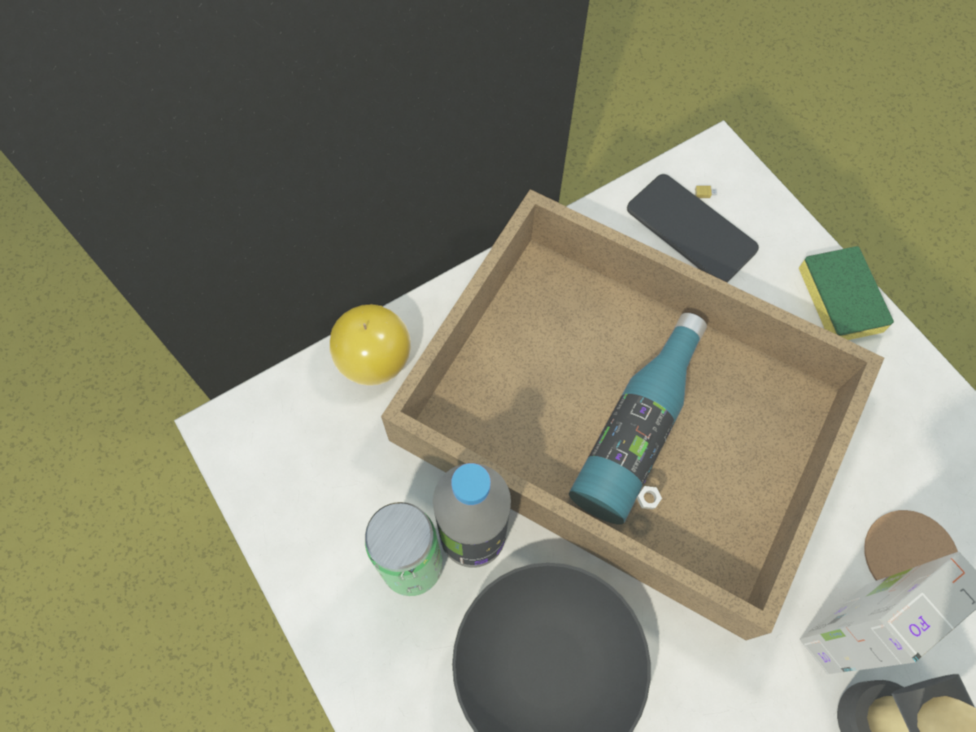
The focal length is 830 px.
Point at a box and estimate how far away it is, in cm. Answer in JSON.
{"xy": [895, 617], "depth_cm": 62.7}
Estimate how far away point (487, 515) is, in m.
0.670
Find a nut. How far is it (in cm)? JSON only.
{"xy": [643, 503], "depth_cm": 78.6}
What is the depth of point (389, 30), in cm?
100.4
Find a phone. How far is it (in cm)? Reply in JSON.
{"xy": [692, 228], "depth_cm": 95.5}
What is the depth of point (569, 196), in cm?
199.9
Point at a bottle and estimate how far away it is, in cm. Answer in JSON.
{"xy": [638, 429], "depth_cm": 80.0}
